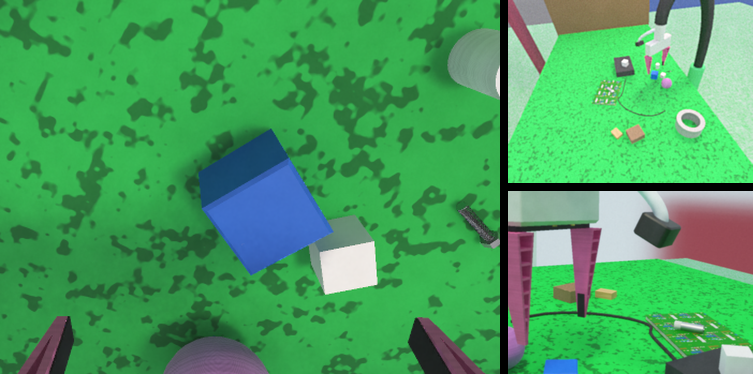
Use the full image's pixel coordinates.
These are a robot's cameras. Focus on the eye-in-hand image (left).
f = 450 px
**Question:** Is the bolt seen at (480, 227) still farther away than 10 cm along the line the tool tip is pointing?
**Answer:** no

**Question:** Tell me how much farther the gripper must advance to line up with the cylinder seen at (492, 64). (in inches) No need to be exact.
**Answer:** about 2 in

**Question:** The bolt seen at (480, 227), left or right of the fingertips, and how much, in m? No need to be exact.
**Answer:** right by 0.12 m

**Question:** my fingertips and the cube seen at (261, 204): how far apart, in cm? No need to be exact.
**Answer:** about 5 cm

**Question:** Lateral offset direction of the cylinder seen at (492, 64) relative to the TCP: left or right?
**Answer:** right

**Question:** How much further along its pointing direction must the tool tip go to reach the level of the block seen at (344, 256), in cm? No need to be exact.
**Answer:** about 5 cm

